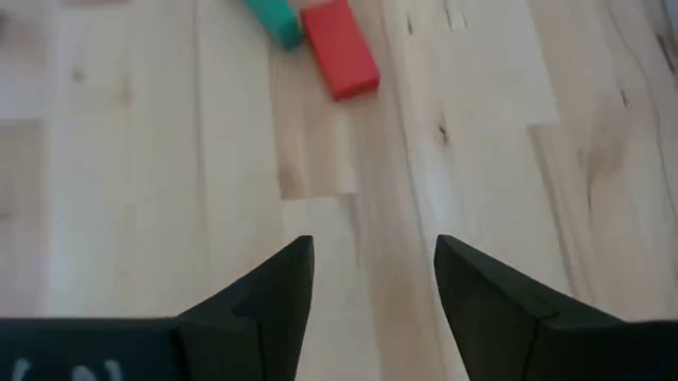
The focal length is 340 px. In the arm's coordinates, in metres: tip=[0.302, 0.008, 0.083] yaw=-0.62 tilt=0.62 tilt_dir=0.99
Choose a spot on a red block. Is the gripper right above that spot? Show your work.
Red block: at (346, 64)
Going straight down, the gripper lands at: (365, 263)
Gap right in the picture ≈ -0.011 m
Gap up in the picture ≈ 0.116 m
Picture right, in the arm's axes = (cos(yaw), sin(yaw)) = (cos(-0.62), sin(-0.62)) = (0.814, -0.581)
Picture up, in the arm's axes = (-sin(yaw), cos(yaw)) = (0.581, 0.814)
Move = gap right × picture right + gap up × picture up = -0.011 × (0.814, -0.581) + 0.116 × (0.581, 0.814) = (0.058, 0.101) m
Goal = tip + move = (0.302, 0.008) + (0.058, 0.101) = (0.360, 0.109) m
Distance to move = √(0.058² + 0.101²) = 0.116 m
Lined up (within 0.02 m)? 0.116 ≥ 0.02, so no
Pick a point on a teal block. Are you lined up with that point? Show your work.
Teal block: at (286, 33)
Going straight down, the gripper lands at: (365, 263)
Gap right in the picture ≈ -0.046 m
Gap up in the picture ≈ 0.134 m
Picture right, in the arm's axes = (cos(yaw), sin(yaw)) = (cos(-0.62), sin(-0.62)) = (0.814, -0.581)
Picture up, in the arm's axes = (-sin(yaw), cos(yaw)) = (0.581, 0.814)
Move = gap right × picture right + gap up × picture up = -0.046 × (0.814, -0.581) + 0.134 × (0.581, 0.814) = (0.040, 0.136) m
Goal = tip + move = (0.302, 0.008) + (0.040, 0.136) = (0.342, 0.144) m
Distance to move = √(0.040² + 0.136²) = 0.142 m
Lined up (within 0.02 m)? 0.142 ≥ 0.02, so no
